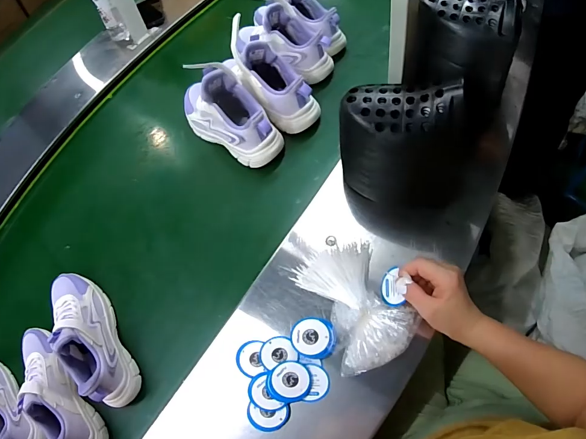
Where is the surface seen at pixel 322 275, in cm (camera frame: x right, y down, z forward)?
(3.7, 7.1, 46.6)

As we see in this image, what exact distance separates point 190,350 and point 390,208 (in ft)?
1.096

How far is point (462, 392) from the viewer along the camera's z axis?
0.497 meters

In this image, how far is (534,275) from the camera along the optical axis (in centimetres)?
95.4

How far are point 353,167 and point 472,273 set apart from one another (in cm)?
68.8

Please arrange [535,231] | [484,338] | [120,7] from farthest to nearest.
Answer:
[535,231]
[120,7]
[484,338]

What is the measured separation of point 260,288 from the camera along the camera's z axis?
484 mm

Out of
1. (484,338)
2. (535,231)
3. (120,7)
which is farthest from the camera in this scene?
(535,231)

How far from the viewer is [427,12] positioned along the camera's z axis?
0.398 m

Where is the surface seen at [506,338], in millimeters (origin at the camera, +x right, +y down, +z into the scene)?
(237, 140, 352)

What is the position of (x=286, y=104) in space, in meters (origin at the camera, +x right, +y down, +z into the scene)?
(-0.011, -0.179, 0.561)

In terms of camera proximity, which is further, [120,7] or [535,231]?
[535,231]

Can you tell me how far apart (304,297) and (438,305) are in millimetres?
171

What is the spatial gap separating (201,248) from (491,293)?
0.800m

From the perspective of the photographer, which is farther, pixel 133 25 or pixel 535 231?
pixel 535 231

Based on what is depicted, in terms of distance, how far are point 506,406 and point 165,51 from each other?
0.960 meters

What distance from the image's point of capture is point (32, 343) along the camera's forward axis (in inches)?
18.15

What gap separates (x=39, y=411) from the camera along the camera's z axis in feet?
1.270

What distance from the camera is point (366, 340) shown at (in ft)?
1.344

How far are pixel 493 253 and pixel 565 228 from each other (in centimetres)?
28.4

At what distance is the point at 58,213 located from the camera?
0.625m

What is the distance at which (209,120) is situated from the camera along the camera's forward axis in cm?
57.8
